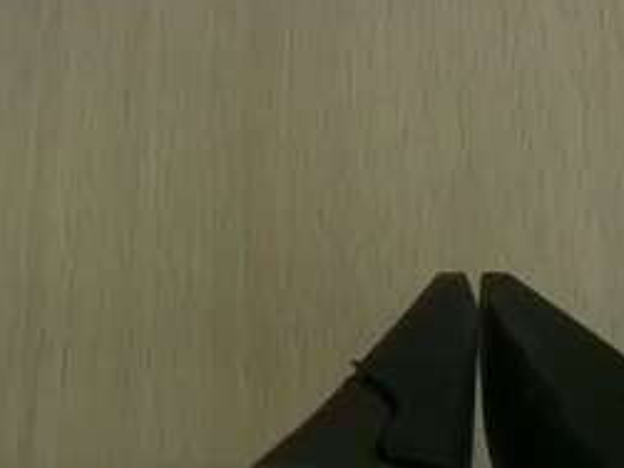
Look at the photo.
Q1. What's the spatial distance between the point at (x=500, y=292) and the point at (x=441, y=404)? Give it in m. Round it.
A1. roughly 0.03 m

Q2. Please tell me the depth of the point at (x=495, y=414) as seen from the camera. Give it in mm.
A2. roughly 89 mm

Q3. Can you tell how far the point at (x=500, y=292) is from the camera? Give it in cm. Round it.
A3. roughly 10 cm

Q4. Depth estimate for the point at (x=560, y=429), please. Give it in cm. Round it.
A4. roughly 7 cm

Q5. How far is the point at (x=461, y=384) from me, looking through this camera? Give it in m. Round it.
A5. roughly 0.07 m

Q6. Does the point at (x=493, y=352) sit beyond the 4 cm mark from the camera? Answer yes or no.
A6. yes

